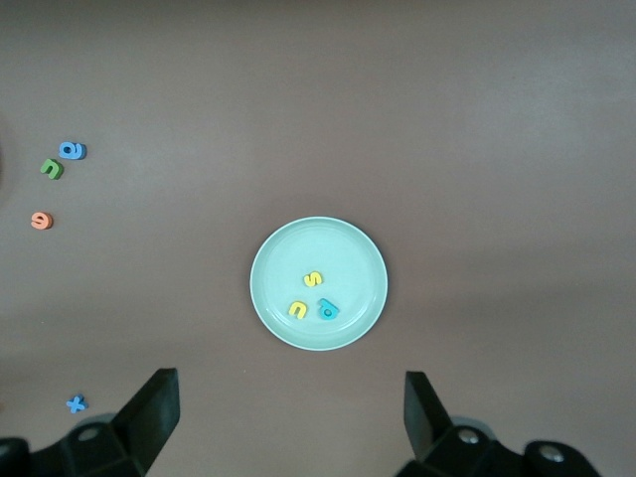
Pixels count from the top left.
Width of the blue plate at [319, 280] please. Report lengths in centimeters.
About 19.7 centimeters

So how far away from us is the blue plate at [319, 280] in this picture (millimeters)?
About 569 millimeters

